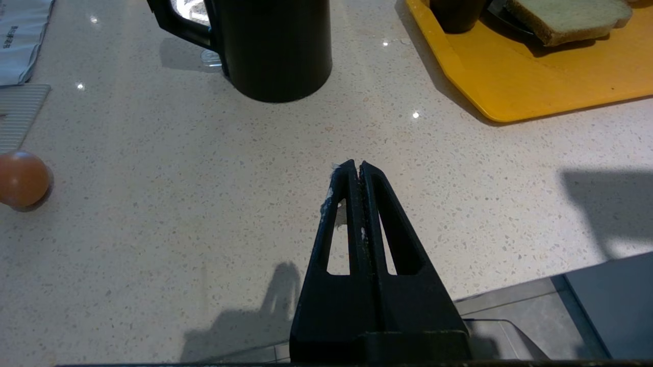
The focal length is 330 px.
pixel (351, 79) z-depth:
41.5 centimeters
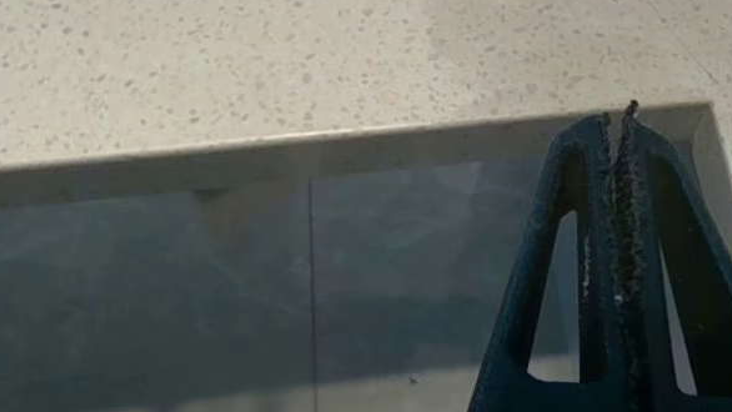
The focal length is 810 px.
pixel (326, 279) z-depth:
120.5 centimeters
